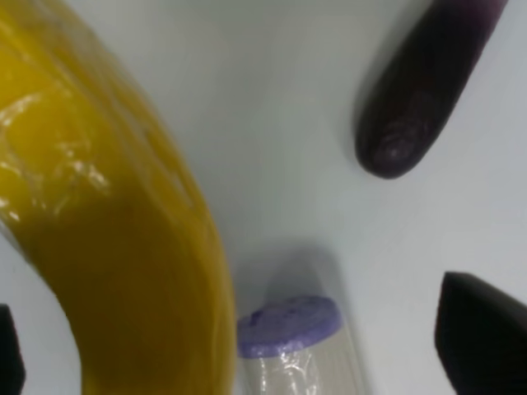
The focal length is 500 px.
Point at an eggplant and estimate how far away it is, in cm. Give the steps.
Pixel: (420, 91)
Edges: (391, 61), (459, 96)
Size in the image = sqrt((459 - 391)**2 + (96 - 61)**2) = 76 px
Real size ~ 4.3 cm
Distance from the camera = focal length * real size / size in the image = 500 * 4.3 / 76 = 28.3 cm
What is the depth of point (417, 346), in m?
0.317
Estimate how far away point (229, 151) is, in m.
0.303
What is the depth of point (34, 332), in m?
0.314
